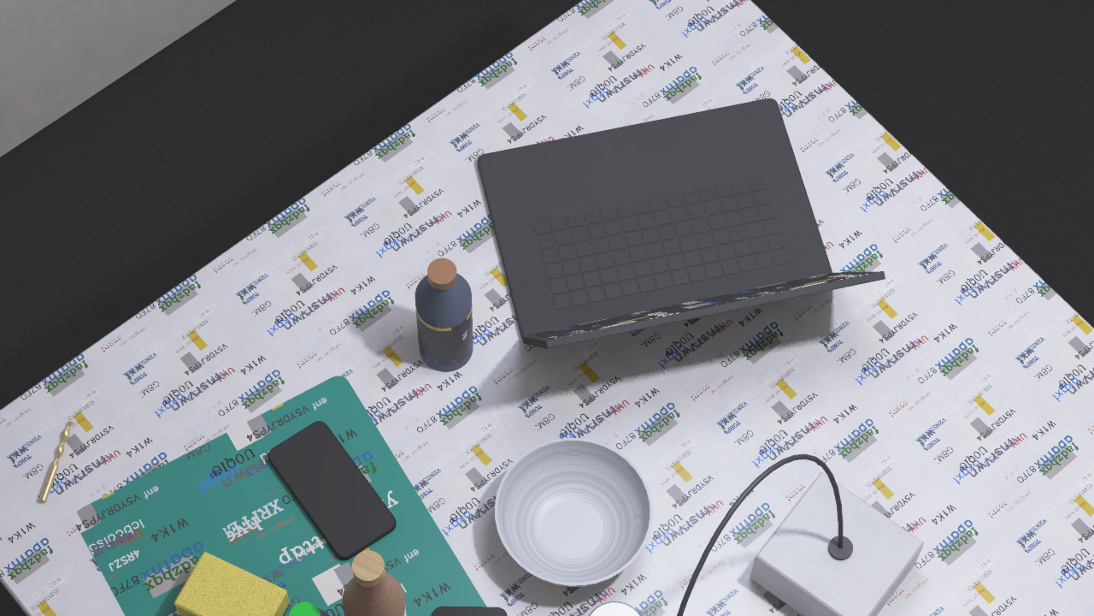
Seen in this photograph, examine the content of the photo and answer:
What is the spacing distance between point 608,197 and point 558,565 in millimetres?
436

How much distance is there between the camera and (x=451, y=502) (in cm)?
249.6

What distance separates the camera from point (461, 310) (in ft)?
8.048

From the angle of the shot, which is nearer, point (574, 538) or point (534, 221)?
point (574, 538)

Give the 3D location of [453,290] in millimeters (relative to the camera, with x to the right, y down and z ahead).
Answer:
(-96, -18, 2433)

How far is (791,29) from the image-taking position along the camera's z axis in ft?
12.476

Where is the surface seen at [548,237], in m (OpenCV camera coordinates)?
(0.001, -0.078, 2.624)

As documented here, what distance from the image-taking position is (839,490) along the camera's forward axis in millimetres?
2438

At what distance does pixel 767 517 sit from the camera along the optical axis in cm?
249.4

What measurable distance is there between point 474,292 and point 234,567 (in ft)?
1.360

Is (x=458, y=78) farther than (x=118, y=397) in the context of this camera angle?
Yes

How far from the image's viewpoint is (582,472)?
2494 mm

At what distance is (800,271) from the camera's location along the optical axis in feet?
8.566

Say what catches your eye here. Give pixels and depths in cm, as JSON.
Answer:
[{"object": "sponge", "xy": [228, 592], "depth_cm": 240.4}, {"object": "laptop", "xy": [655, 224], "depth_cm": 263.4}]

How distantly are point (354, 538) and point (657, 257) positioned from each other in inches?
18.12

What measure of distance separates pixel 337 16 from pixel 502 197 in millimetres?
1236

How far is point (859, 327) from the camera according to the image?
2595mm

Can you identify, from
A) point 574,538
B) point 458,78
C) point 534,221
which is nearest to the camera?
point 574,538
